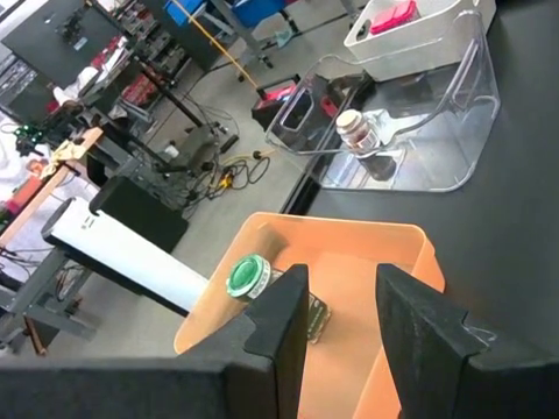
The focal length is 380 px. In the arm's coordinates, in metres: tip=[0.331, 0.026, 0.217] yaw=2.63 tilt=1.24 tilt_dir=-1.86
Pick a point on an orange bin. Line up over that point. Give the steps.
Orange bin: at (400, 251)
Where the gripper would land: below the image
Error right in the image ≈ -0.035 m
Error up in the image ≈ 0.170 m
Image right, in the arm's axes = (cos(yaw), sin(yaw)) = (cos(2.63), sin(2.63)) = (-0.872, 0.490)
Image up, in the arm's axes = (-sin(yaw), cos(yaw)) = (-0.490, -0.872)
Move = error right · image right + error up · image up = -0.035 · (-0.872, 0.490) + 0.170 · (-0.490, -0.872) = (-0.053, -0.165) m
New position = tip + move = (0.331, 0.026) + (-0.053, -0.165) = (0.278, -0.139) m
Length of the move = √((-0.053)² + (-0.165)²) = 0.173 m
Lined up before moving (within 0.02 m)? 0.173 ≥ 0.02, so no
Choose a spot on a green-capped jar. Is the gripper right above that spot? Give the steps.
Green-capped jar: at (247, 277)
Where the gripper would land: below the image
Error right in the image ≈ -0.155 m
Error up in the image ≈ 0.143 m
Image right, in the arm's axes = (cos(yaw), sin(yaw)) = (cos(2.63), sin(2.63)) = (-0.872, 0.490)
Image up, in the arm's axes = (-sin(yaw), cos(yaw)) = (-0.490, -0.872)
Move = error right · image right + error up · image up = -0.155 · (-0.872, 0.490) + 0.143 · (-0.490, -0.872) = (0.065, -0.201) m
New position = tip + move = (0.331, 0.026) + (0.065, -0.201) = (0.396, -0.175) m
Length of the move = √(0.065² + (-0.201)²) = 0.211 m
Lined up (within 0.02 m)? 0.211 ≥ 0.02, so no
